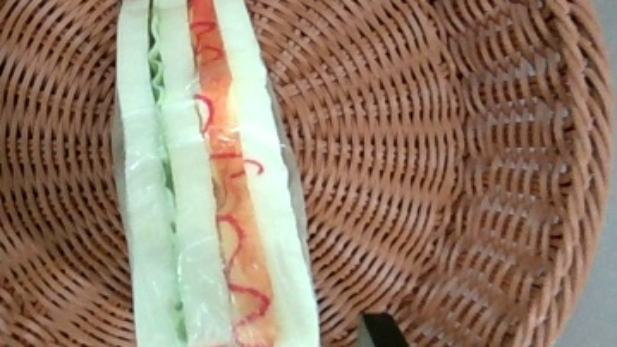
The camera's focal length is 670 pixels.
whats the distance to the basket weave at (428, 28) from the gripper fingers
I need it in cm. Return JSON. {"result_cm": 17.5}
